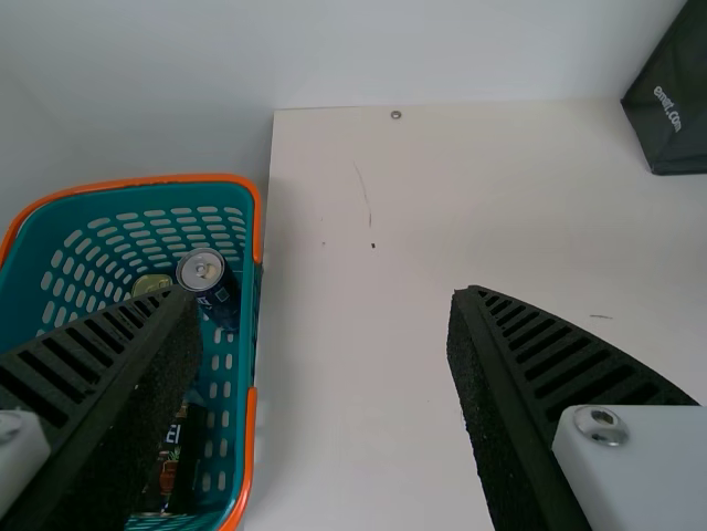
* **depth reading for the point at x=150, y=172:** 0.707 m.
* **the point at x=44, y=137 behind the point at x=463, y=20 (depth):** 0.099 m.
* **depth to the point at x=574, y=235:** 0.502 m.
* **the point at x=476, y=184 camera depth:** 0.539 m.
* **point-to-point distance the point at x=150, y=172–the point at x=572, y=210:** 0.634 m.
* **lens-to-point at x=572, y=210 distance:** 0.517 m.
